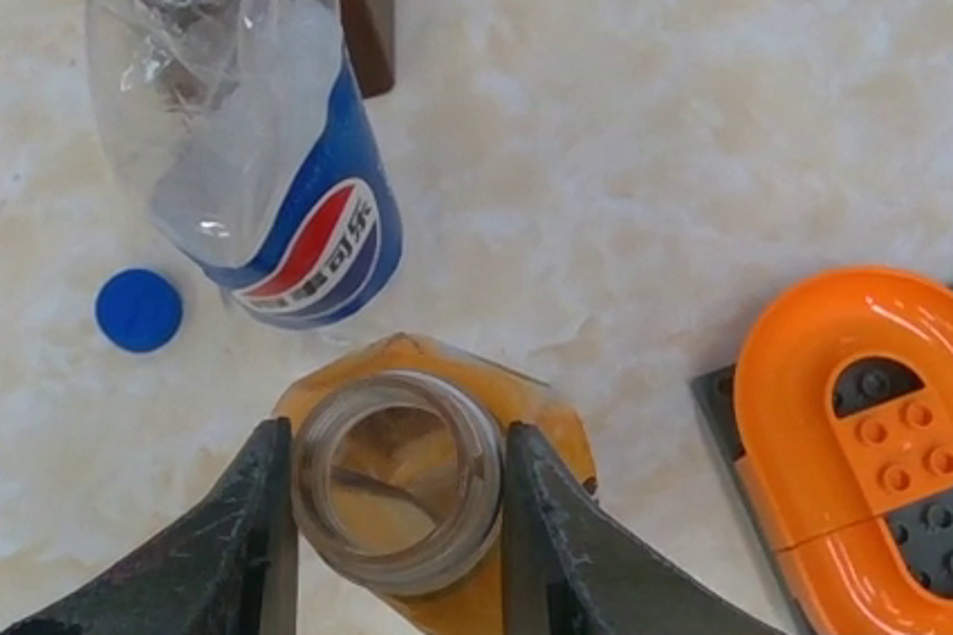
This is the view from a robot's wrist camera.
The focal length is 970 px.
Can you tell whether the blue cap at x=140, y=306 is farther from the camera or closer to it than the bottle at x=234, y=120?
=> Farther
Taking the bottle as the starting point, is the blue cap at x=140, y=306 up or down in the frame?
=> Down
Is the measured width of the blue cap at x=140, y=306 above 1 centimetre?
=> Yes
